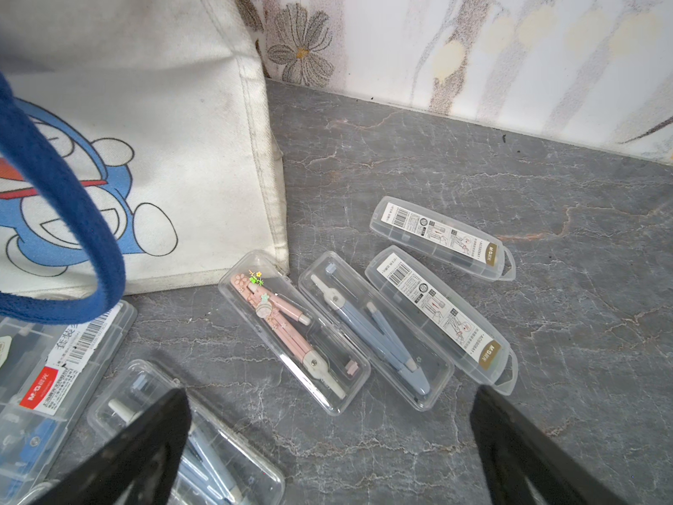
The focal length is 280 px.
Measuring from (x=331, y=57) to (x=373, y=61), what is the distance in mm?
61

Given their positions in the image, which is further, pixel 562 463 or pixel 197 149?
pixel 197 149

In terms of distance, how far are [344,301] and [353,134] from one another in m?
0.22

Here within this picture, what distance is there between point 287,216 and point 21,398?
0.784 ft

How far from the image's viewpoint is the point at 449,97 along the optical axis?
1.362 feet

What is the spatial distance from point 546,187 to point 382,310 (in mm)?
264

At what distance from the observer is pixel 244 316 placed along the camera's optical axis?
0.24 meters

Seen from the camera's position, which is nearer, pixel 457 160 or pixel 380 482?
pixel 380 482

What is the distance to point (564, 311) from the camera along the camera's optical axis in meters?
0.28

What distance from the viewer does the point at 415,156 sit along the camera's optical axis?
1.186 ft

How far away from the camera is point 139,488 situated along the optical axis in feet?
0.26

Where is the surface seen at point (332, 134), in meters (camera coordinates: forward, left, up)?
(0.370, 0.006, 0.145)

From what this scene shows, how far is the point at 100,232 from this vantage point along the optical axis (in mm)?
125

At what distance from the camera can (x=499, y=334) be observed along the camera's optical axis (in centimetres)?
24.2

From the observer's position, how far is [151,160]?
168 mm

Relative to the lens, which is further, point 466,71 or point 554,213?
point 466,71

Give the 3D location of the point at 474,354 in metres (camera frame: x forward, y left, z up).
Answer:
(0.232, -0.109, -0.075)
